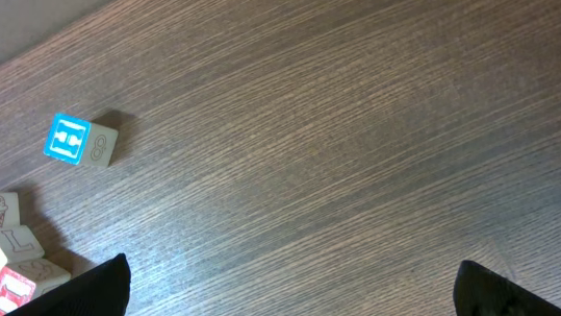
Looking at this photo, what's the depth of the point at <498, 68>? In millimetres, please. 218 millimetres
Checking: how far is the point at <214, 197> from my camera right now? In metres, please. 0.244 metres
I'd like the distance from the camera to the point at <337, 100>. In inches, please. 9.3 inches
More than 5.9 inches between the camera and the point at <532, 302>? Nope
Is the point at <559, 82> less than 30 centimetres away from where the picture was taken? Yep
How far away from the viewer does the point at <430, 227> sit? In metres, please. 0.216 metres
